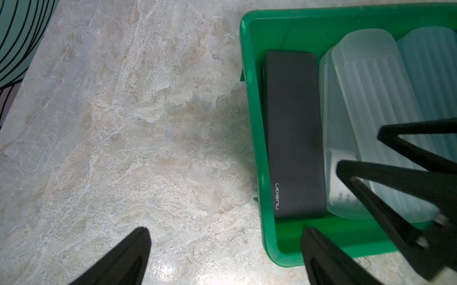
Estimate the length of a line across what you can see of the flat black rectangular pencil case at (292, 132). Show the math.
Real size: about 19.7 cm
Edges: (286, 51), (300, 218)
Size in pixels = sqrt((300 - 286)^2 + (218 - 51)^2) = 168 px
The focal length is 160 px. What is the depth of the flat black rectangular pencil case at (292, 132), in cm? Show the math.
Depth = focal length * real size / size in pixels = 160 * 19.7 / 168 = 18.8 cm
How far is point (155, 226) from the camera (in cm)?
19.8
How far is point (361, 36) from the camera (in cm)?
20.4
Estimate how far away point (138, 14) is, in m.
0.244
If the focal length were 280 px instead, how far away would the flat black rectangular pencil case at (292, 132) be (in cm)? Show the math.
Depth = focal length * real size / size in pixels = 280 * 19.7 / 168 = 32.8 cm
